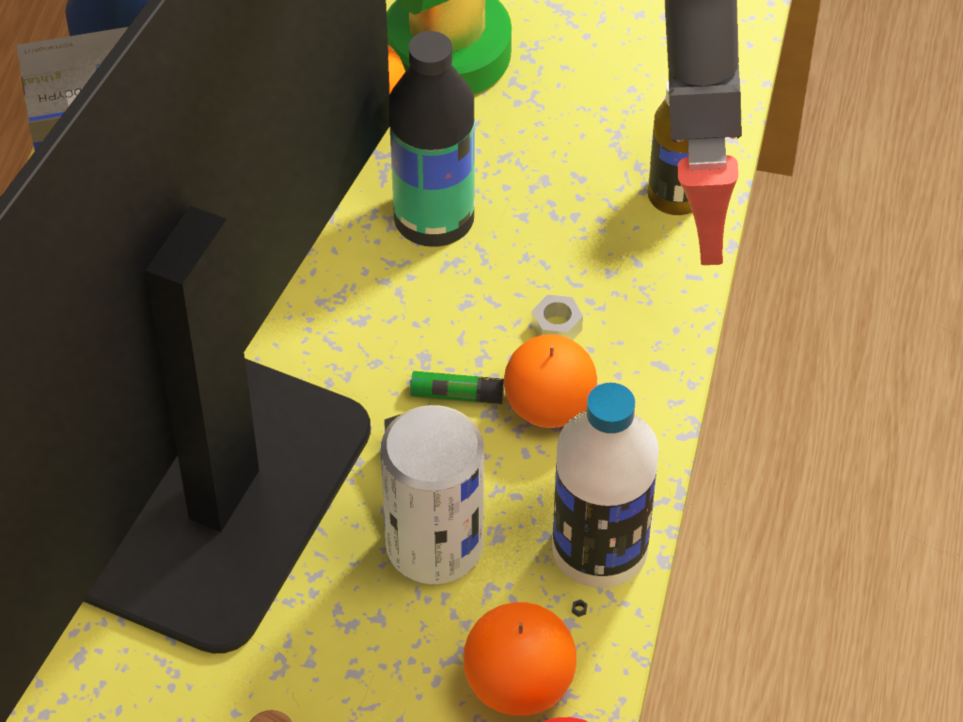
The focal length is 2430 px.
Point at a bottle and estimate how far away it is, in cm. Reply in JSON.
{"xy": [433, 146], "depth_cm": 171.2}
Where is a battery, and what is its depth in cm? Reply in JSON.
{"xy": [457, 387], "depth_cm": 170.5}
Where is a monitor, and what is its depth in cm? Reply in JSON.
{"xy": [166, 325], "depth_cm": 146.7}
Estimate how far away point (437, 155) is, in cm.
172.0
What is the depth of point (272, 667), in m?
1.591
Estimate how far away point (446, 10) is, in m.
1.837
